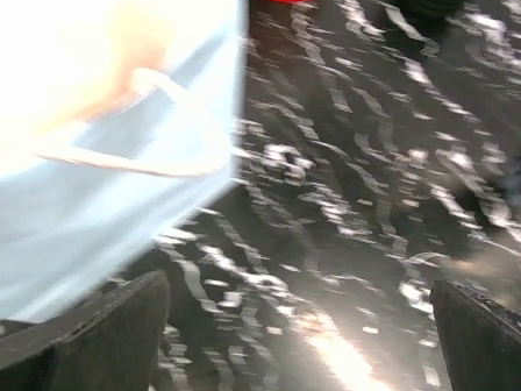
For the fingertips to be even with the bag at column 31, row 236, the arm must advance 0.07 m.
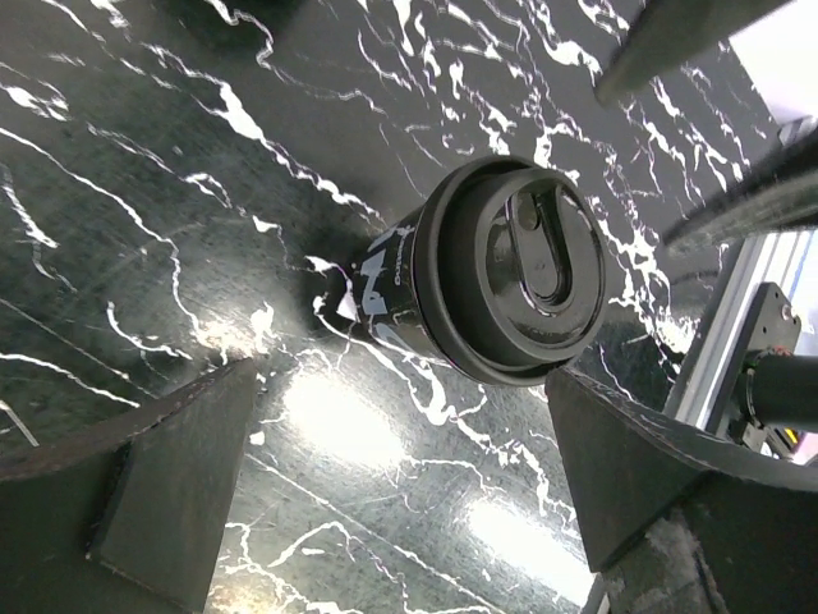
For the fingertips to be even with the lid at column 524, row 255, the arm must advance 0.05 m.
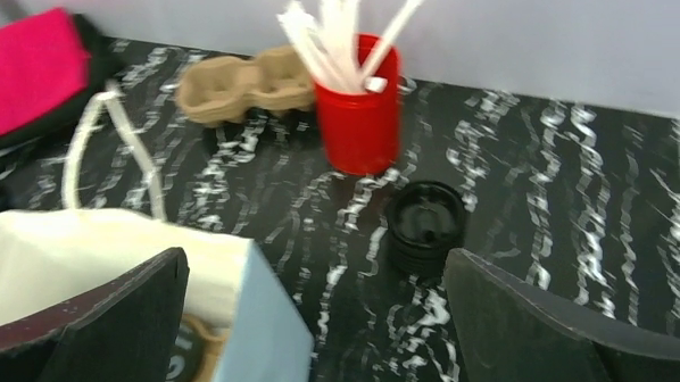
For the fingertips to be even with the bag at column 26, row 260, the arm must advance 0.11 m.
